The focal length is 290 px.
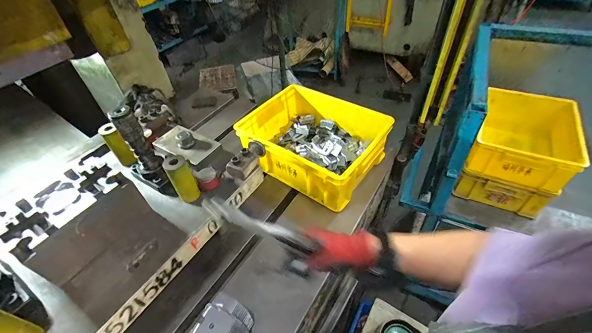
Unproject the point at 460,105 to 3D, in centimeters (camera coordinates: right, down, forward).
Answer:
(57.7, -21.3, 100.2)

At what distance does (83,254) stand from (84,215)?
0.071 metres

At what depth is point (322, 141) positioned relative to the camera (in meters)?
0.844

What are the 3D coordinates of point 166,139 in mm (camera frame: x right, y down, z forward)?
(-314, -65, 695)

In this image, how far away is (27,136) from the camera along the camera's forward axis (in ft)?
3.389

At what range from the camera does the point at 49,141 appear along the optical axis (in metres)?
1.063

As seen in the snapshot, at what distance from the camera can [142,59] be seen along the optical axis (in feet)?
3.087

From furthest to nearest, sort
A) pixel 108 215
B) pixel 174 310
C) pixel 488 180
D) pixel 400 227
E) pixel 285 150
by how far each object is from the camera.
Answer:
pixel 400 227, pixel 488 180, pixel 285 150, pixel 174 310, pixel 108 215

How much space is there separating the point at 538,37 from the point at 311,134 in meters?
0.963

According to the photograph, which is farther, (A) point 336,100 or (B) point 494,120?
(B) point 494,120

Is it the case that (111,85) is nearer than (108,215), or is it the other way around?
(108,215)

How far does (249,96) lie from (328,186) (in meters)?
1.905

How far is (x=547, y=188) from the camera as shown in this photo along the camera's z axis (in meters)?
0.867

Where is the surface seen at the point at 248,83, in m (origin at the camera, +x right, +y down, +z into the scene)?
(-0.380, -0.667, 2.292)

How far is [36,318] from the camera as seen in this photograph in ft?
1.396

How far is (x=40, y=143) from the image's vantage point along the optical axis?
3.435 ft

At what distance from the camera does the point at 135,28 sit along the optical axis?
88.2 cm

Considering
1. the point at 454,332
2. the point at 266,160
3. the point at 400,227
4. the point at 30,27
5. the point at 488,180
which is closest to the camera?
the point at 454,332

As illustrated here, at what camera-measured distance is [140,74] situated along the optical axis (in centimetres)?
95.2

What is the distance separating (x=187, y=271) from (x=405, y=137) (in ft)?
2.379

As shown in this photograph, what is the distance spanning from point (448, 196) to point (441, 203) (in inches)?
1.82

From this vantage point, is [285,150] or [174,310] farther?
[285,150]

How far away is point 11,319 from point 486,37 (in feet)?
4.871
